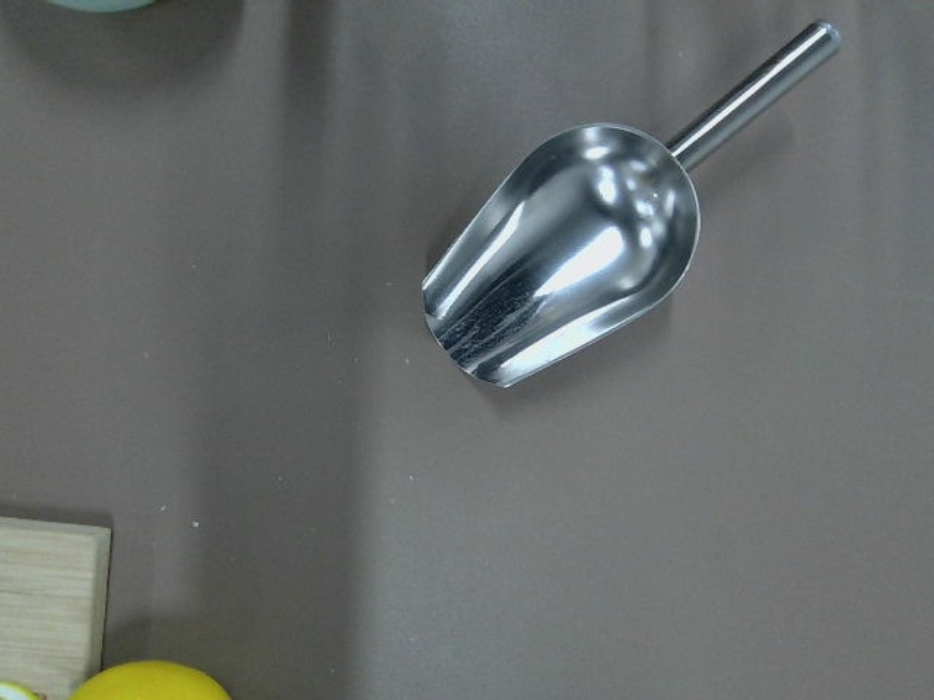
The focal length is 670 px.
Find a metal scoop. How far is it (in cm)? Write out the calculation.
Pixel: (581, 241)
Edge pixels: (576, 127), (695, 245)
Apparent size = sqrt((695 - 576)**2 + (245 - 127)**2) = 168 px
Physical size ~ 8.3 cm
Depth = focal length * physical size / apparent size = 670 * 8.3 / 168 = 33.1 cm
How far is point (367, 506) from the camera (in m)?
0.365
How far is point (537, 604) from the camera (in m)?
0.366
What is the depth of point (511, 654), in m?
0.365
